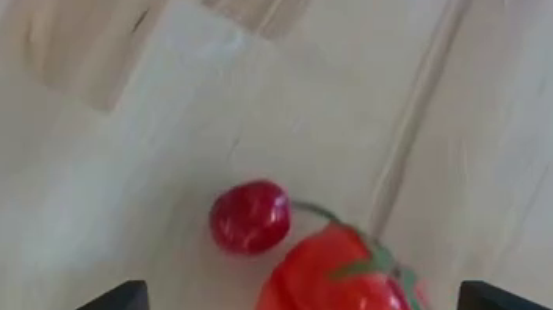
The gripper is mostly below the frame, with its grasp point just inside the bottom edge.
Find the gripper displacement, left-right and up-down in the camera view, that aligns it with the cherry seen at (249, 212). Give it in mm. No need to be exact. Answer: Shift 18 mm left and 0 mm up.
